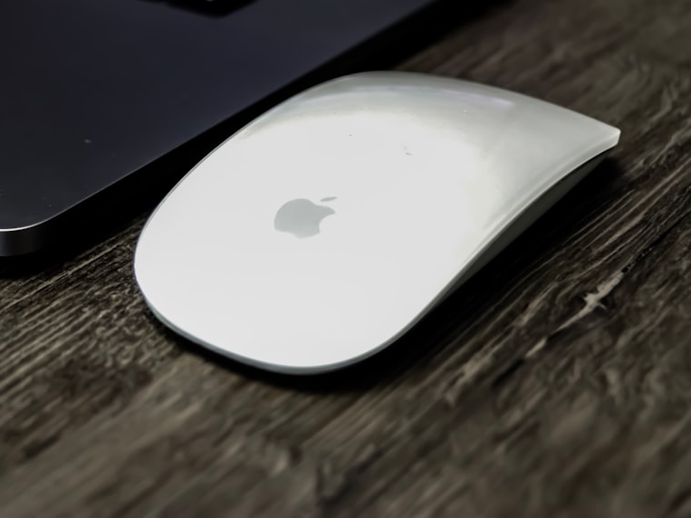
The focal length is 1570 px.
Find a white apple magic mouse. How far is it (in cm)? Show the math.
Pixel: (352, 213)
Edge pixels: (149, 303), (610, 127)
Size in pixels = √((610 − 149)² + (303 − 127)²) = 493 px
True size ≈ 9.3 cm
Depth = focal length × true size / size in pixels = 1570 × 9.3 / 493 = 29.6 cm
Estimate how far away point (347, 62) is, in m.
0.376
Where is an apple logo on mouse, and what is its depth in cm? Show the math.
Pixel: (302, 215)
Edge pixels: (275, 225), (332, 208)
Size in pixels = √((332 − 275)² + (225 − 208)²) = 59 px
True size ≈ 1.1 cm
Depth = focal length × true size / size in pixels = 1570 × 1.1 / 59 = 29.3 cm
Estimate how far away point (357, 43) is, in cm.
37.8
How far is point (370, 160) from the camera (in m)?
0.305
